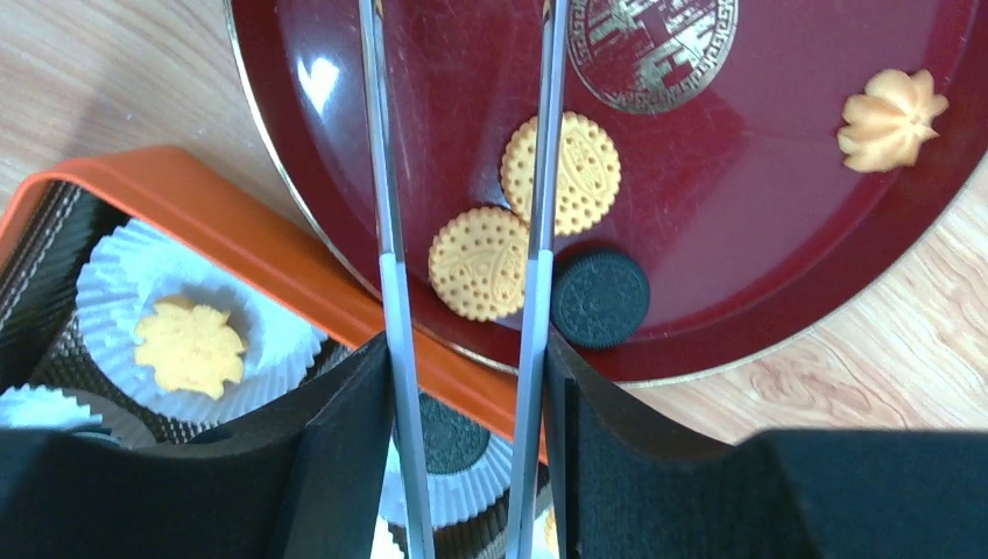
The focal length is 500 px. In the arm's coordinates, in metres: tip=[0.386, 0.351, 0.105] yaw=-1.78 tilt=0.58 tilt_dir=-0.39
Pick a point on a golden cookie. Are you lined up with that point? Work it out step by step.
Golden cookie: pixel (478, 250)
Where the gripper would land: (457, 279)
Gap right in the image ≈ 0.009 m
Gap up in the image ≈ 0.012 m
Image right, in the arm's axes = (cos(yaw), sin(yaw)) = (cos(-1.78), sin(-1.78)) = (-0.208, -0.978)
Image up, in the arm's axes = (-sin(yaw), cos(yaw)) = (0.978, -0.208)
Move = gap right · image right + gap up · image up = 0.009 · (-0.208, -0.978) + 0.012 · (0.978, -0.208) = (0.010, -0.011) m
New position = tip + move = (0.386, 0.351) + (0.010, -0.011) = (0.396, 0.340) m
Distance to move = √(0.010² + (-0.011)²) = 0.015 m
Lined up (within 0.02 m)? 0.015 < 0.02, so yes
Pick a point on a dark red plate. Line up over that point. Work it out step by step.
Dark red plate: pixel (760, 232)
Where the gripper would land: (457, 279)
Gap right in the image ≈ 0.141 m
Gap up in the image ≈ 0.016 m
Image right, in the arm's axes = (cos(yaw), sin(yaw)) = (cos(-1.78), sin(-1.78)) = (-0.208, -0.978)
Image up, in the arm's axes = (-sin(yaw), cos(yaw)) = (0.978, -0.208)
Move = gap right · image right + gap up · image up = 0.141 · (-0.208, -0.978) + 0.016 · (0.978, -0.208) = (-0.014, -0.141) m
New position = tip + move = (0.386, 0.351) + (-0.014, -0.141) = (0.372, 0.210) m
Distance to move = √((-0.014)² + (-0.141)²) = 0.142 m
Lined up already (within 0.02 m)? 0.142 ≥ 0.02, so no
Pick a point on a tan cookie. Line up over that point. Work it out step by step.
Tan cookie: pixel (193, 348)
Where the gripper would land: (457, 279)
Gap right in the image ≈ -0.108 m
Gap up in the image ≈ -0.025 m
Image right, in the arm's axes = (cos(yaw), sin(yaw)) = (cos(-1.78), sin(-1.78)) = (-0.208, -0.978)
Image up, in the arm's axes = (-sin(yaw), cos(yaw)) = (0.978, -0.208)
Move = gap right · image right + gap up · image up = -0.108 · (-0.208, -0.978) + (-0.025) · (0.978, -0.208) = (-0.002, 0.111) m
New position = tip + move = (0.386, 0.351) + (-0.002, 0.111) = (0.384, 0.462) m
Distance to move = √((-0.002)² + 0.111²) = 0.111 m
Lined up already (within 0.02 m)? 0.111 ≥ 0.02, so no
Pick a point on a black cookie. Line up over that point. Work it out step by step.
Black cookie: pixel (598, 308)
Where the gripper would land: (457, 279)
Gap right in the image ≈ 0.061 m
Gap up in the image ≈ -0.015 m
Image right, in the arm's axes = (cos(yaw), sin(yaw)) = (cos(-1.78), sin(-1.78)) = (-0.208, -0.978)
Image up, in the arm's axes = (-sin(yaw), cos(yaw)) = (0.978, -0.208)
Move = gap right · image right + gap up · image up = 0.061 · (-0.208, -0.978) + (-0.015) · (0.978, -0.208) = (-0.027, -0.057) m
New position = tip + move = (0.386, 0.351) + (-0.027, -0.057) = (0.359, 0.294) m
Distance to move = √((-0.027)² + (-0.057)²) = 0.063 m
Lined up already (within 0.02 m)? 0.063 ≥ 0.02, so no
